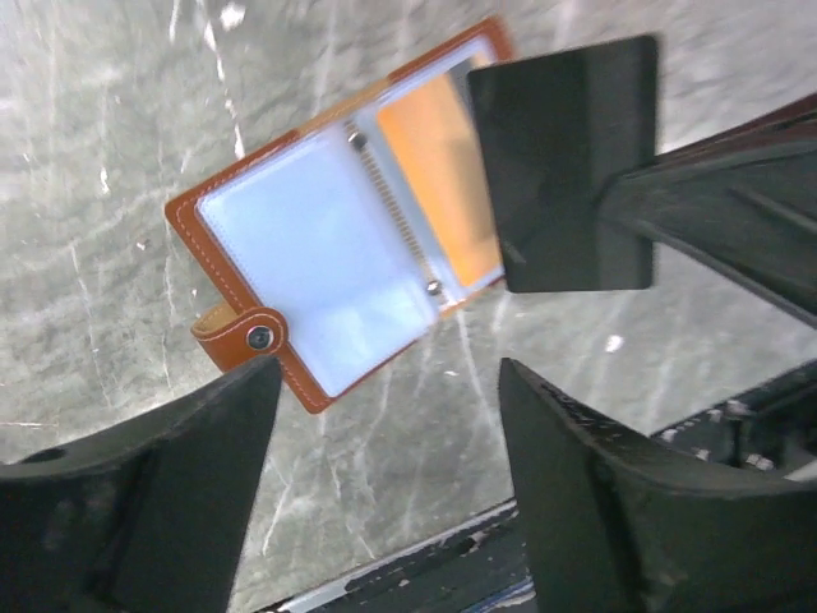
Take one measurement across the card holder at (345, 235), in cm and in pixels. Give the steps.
Actual size ≈ 9.8 cm
Edges: (313, 120), (431, 324)
Size in pixels = √((431 − 313)² + (324 − 120)²) = 236 px
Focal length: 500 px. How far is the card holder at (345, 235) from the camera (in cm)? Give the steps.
Distance = focal length × actual size ÷ size in pixels = 500 × 9.8 ÷ 236 = 20.8 cm
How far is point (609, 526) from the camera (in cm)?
7.7
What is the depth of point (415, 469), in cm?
25.6
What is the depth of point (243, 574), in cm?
23.4
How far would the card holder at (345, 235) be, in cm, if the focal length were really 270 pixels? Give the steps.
Distance = focal length × actual size ÷ size in pixels = 270 × 9.8 ÷ 236 = 11.2 cm
